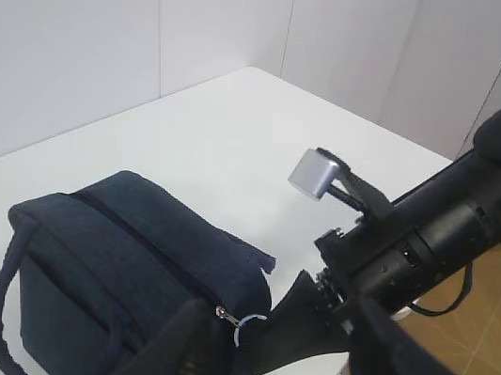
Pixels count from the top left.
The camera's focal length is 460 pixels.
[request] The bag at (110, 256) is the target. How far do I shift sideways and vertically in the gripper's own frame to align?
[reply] left by 12.0 cm, then down by 7.7 cm
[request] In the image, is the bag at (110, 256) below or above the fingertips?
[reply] above
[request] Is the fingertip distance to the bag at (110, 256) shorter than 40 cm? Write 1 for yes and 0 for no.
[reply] 1
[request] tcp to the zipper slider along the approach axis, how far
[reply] approximately 17.3 cm
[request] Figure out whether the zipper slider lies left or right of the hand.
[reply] left
